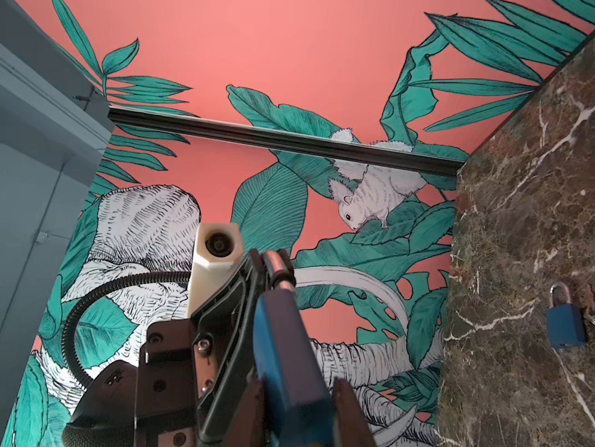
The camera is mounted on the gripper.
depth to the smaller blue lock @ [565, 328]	304 mm
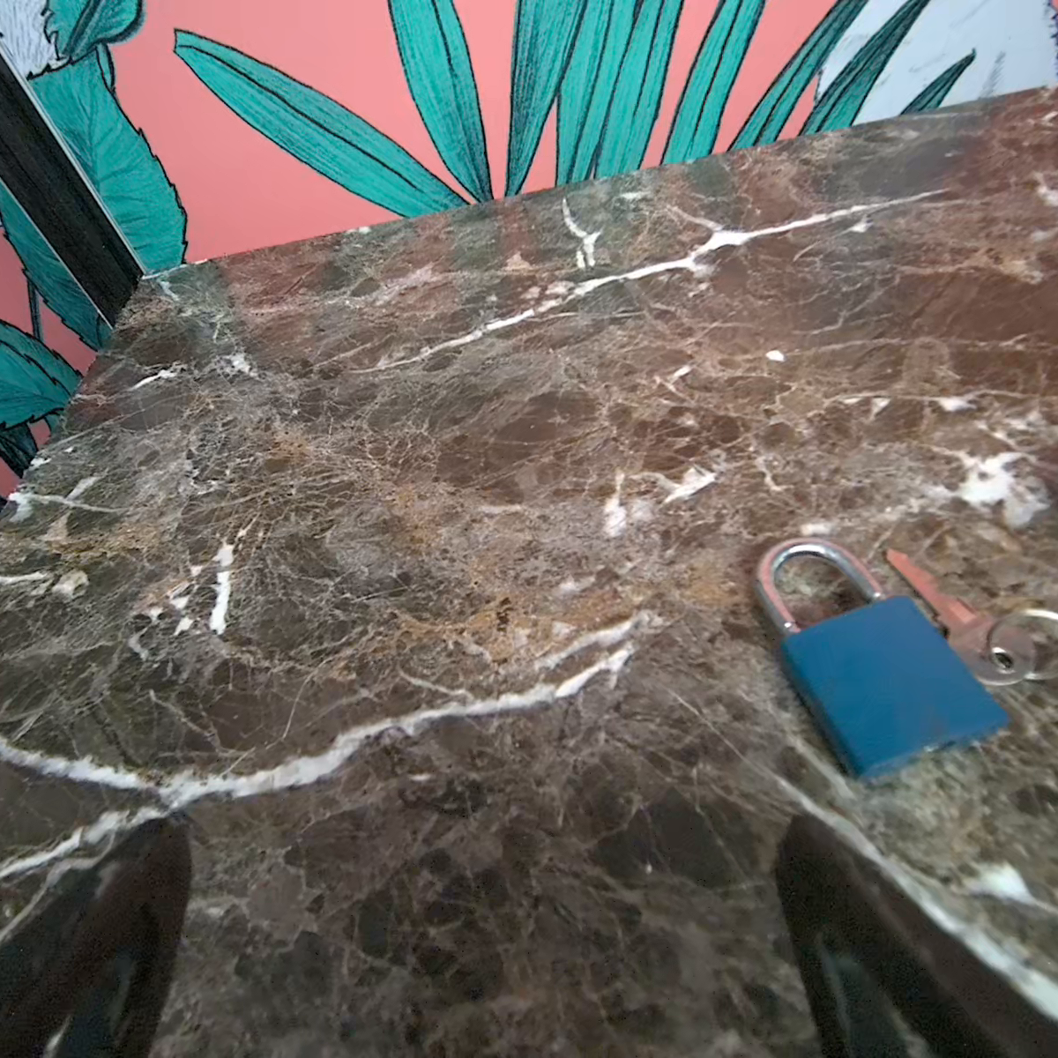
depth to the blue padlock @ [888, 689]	147 mm
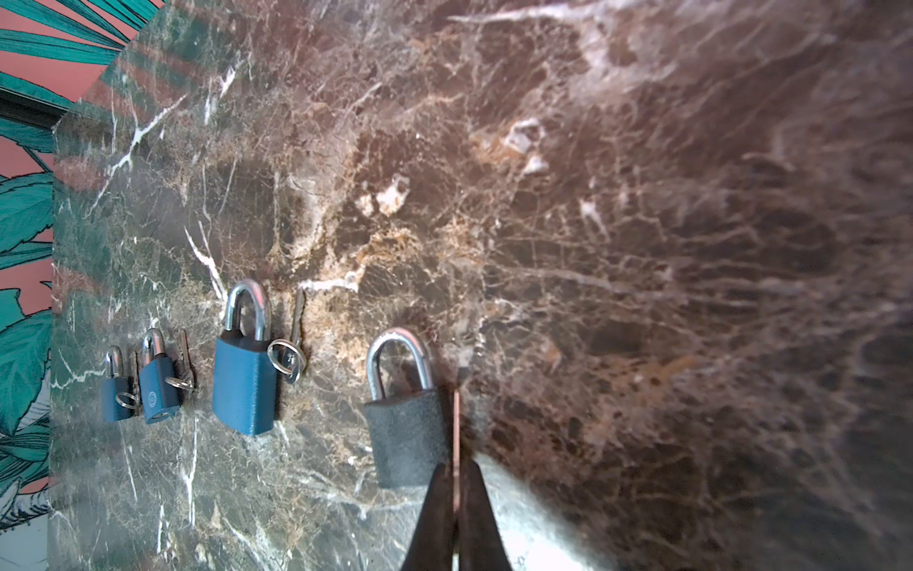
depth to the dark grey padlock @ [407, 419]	104 mm
